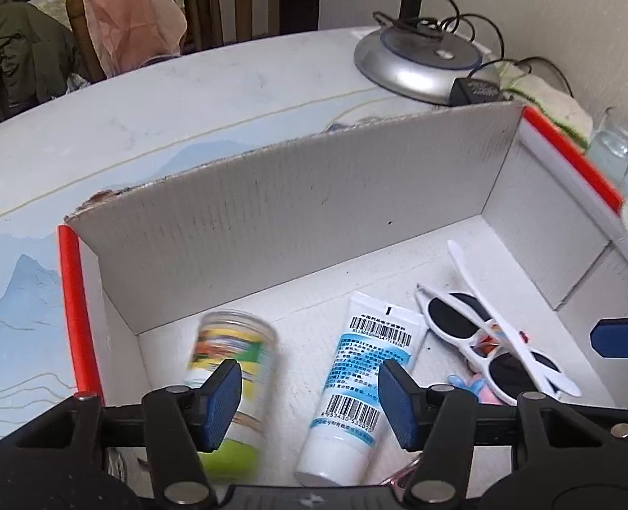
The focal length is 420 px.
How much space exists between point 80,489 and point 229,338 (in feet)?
0.511

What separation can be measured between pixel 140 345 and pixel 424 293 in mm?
189

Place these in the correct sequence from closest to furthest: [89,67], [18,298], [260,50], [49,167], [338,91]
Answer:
[18,298]
[49,167]
[338,91]
[260,50]
[89,67]

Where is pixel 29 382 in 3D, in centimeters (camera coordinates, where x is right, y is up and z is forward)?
(-19.1, -8.4, 22.7)

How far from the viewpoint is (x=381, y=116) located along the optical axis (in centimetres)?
41.1

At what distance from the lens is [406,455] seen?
0.216 meters

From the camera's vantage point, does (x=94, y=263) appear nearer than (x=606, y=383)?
Yes

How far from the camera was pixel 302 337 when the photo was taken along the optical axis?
0.259 meters

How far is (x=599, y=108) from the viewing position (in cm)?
47.7

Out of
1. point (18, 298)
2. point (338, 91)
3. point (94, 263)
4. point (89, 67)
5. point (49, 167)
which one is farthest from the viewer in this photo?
point (89, 67)

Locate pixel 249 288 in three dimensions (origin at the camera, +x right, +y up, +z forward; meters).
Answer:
(-0.041, -0.021, 0.267)

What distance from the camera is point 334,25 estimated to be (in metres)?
0.981

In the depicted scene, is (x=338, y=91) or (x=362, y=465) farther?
(x=338, y=91)

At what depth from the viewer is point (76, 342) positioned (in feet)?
0.440

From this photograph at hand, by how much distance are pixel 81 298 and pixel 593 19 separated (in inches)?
25.51

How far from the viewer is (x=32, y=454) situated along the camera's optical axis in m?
0.059

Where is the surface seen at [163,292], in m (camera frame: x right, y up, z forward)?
(-0.087, -0.021, 0.232)

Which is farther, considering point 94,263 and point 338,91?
point 338,91

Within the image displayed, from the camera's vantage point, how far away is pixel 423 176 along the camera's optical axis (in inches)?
10.23

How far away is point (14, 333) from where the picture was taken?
0.246 meters

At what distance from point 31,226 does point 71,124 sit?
149 millimetres

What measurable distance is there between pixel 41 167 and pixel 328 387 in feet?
1.152

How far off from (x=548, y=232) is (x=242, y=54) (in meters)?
0.413
